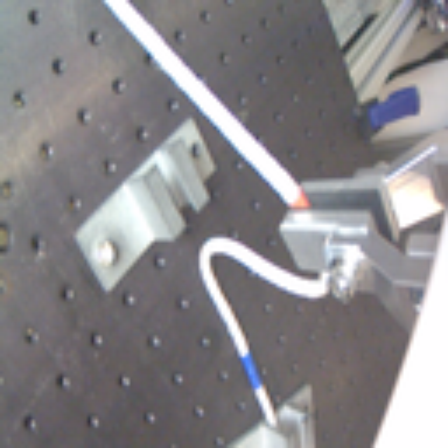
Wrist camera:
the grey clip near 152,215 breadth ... 0.038 metres.
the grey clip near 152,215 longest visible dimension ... 0.089 metres.
